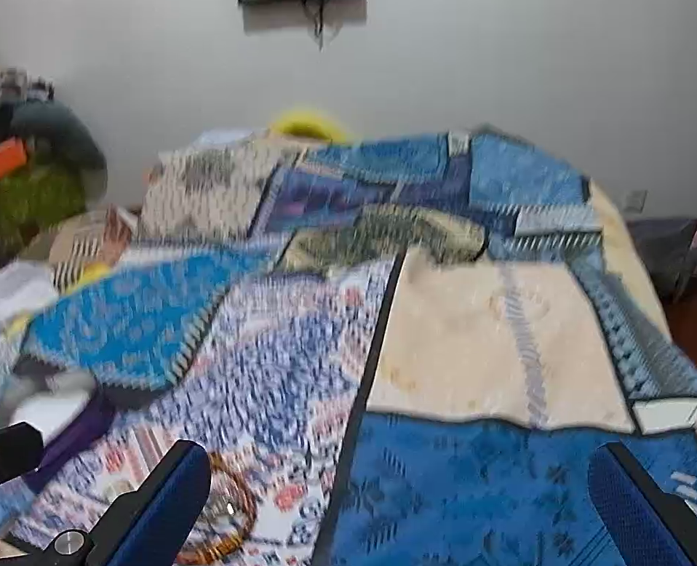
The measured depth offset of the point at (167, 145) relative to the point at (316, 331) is 131.0 centimetres.
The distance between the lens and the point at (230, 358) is 28.3 centimetres.
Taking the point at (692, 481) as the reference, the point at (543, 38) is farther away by 106.1 centimetres.
